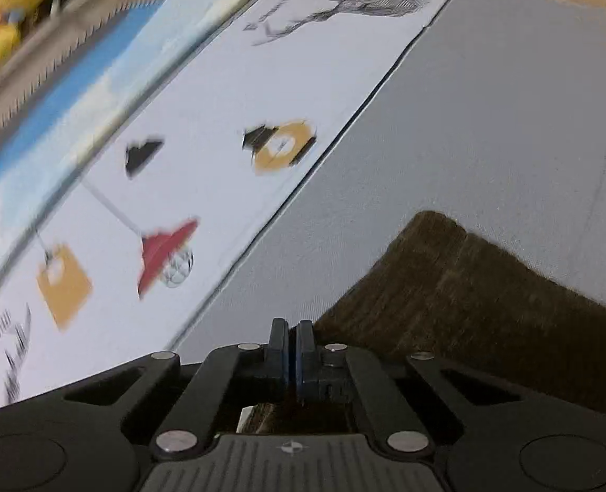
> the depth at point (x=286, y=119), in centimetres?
33.3
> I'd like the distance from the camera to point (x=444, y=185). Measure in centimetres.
23.6
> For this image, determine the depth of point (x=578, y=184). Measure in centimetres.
19.5
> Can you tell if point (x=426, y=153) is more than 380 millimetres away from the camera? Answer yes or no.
No.
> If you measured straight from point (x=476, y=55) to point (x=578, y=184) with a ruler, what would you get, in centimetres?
15.5
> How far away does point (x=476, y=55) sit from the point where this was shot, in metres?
0.284
